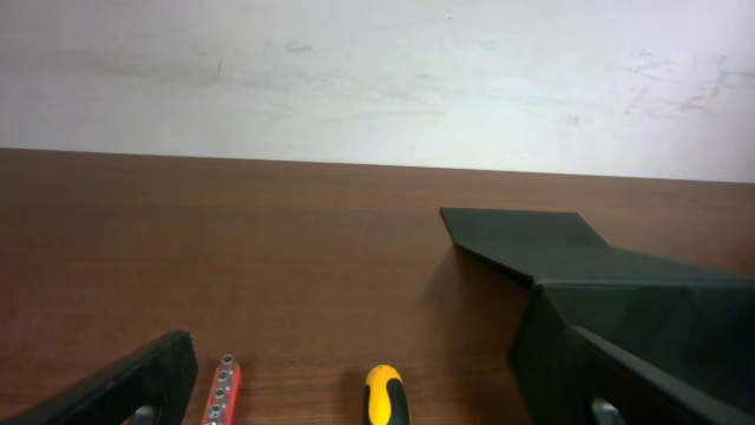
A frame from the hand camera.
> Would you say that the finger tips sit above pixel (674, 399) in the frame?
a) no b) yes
b) yes
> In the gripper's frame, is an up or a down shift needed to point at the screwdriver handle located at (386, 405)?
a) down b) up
a) down
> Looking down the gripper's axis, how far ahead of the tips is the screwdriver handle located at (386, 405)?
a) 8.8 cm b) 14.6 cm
a) 8.8 cm
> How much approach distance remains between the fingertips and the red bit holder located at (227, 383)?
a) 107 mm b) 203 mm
a) 107 mm
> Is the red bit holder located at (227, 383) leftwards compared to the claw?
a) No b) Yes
b) Yes
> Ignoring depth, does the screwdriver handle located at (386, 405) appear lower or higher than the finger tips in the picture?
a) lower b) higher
a) lower
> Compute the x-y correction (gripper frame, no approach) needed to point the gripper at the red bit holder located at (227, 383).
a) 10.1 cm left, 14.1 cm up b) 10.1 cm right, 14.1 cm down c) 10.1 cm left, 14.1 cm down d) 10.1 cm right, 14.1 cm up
c) 10.1 cm left, 14.1 cm down
